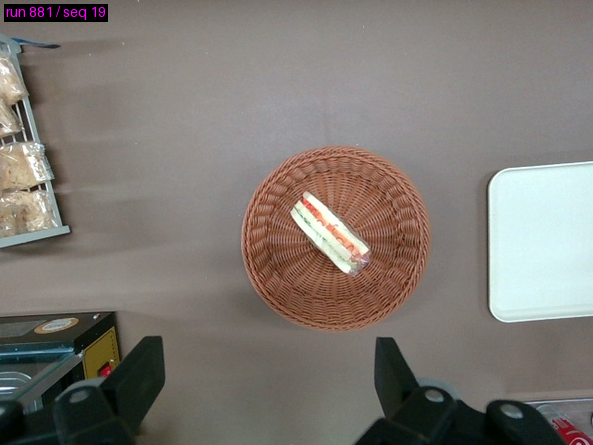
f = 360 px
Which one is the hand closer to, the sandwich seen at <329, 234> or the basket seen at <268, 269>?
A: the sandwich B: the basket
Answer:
A
